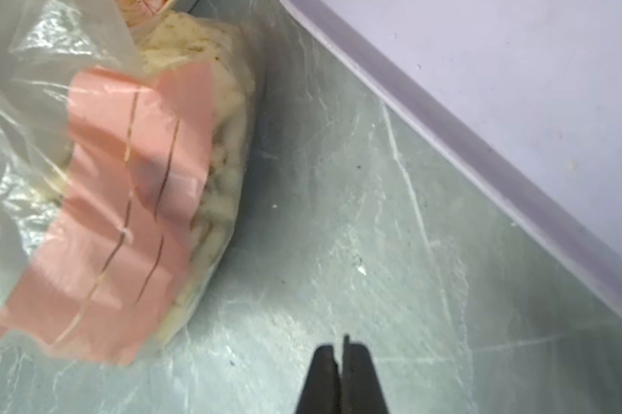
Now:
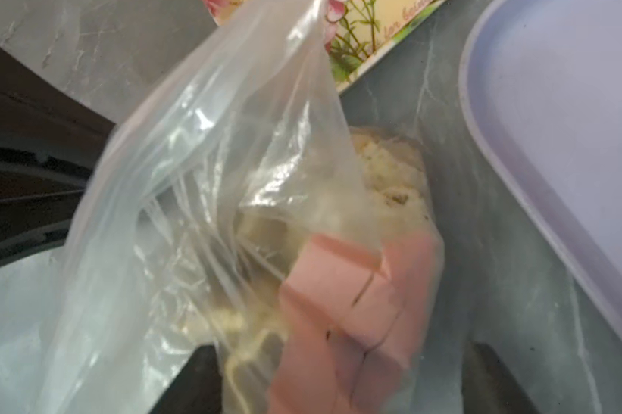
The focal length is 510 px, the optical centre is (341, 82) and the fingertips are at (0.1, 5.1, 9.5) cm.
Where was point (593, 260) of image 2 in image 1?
[391, 76]
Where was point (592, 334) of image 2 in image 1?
[402, 138]
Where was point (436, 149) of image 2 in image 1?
[268, 32]
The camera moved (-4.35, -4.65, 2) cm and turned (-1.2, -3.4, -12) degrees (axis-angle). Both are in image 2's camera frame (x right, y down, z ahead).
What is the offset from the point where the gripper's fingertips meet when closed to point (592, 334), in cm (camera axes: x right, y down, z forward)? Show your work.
Match in image 1: (402, 138)
Lens distortion: small
Without the rotation = (402, 138) rotated by (1.2, 3.4, 12) degrees = (421, 142)
Shift in y = 142 - 334 = -192 px
Pixels from centre = 142 - 82 = 60 px
Depth = (focal length · move down - pixels from centre · move ahead) / shift = (510 · (-4.65) - 60 · 2) / (-192) = (-2371.5 - 120) / (-192) = -2491.5 / (-192) = 13.0 cm
Right of the camera ≈ 6.4 cm
Down from the camera ≈ 6.0 cm
From the fingertips = (right, down, depth) - fingertips = (6.4, 6.0, 13.0) - (0.1, 5.1, 9.5) = (6.3, 0.9, 3.5) cm
Between the fingers? no
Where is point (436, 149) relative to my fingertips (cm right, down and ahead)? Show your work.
Match in image 1: (268, 32)
Lens distortion: small
Without the rotation = (268, 32) rotated by (1.2, 3.4, 12) degrees = (311, 11)
Shift in y = 11 - 149 = -138 px
Pixels from centre = 11 - 82 = -71 px
Depth = (focal length · move down - pixels from centre · move ahead) / shift = (510 · (-4.65) - (-71) · 2) / (-138) = (-2371.5 - (-142)) / (-138) = -2229.5 / (-138) = 16.2 cm
Right of the camera = (x - centre x) · depth / focal length = (436 - 341) · 16.2 / 510 = 3.0 cm
Down from the camera = (y - centre y) · depth / focal length = (149 - 82) · 16.2 / 510 = 2.1 cm
From the fingertips = (right, down, depth) - fingertips = (3.0, 2.1, 16.2) - (0.1, 5.1, 9.5) = (2.9, -3.0, 6.7) cm
Between the fingers? no
